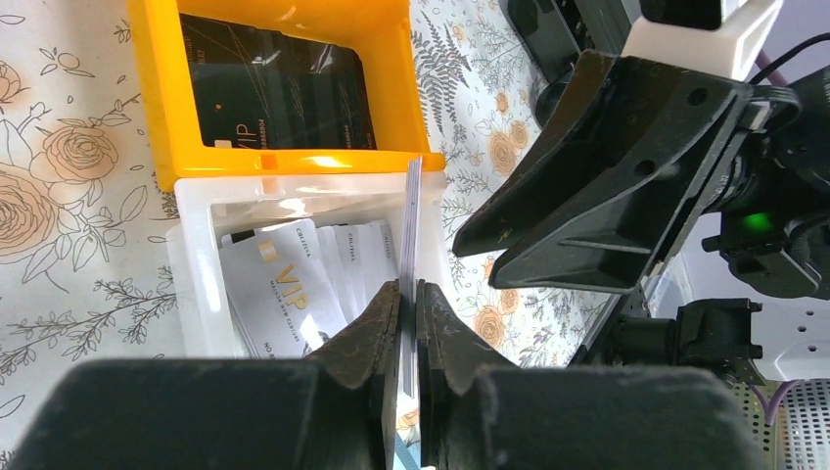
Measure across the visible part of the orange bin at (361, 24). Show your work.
Real size ~ 15.8 cm
Edge pixels: (143, 95), (414, 76)
Apparent size = sqrt((414 - 143)**2 + (95 - 76)**2) = 272 px
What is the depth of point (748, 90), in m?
0.165
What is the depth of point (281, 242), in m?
0.243
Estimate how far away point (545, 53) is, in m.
0.463
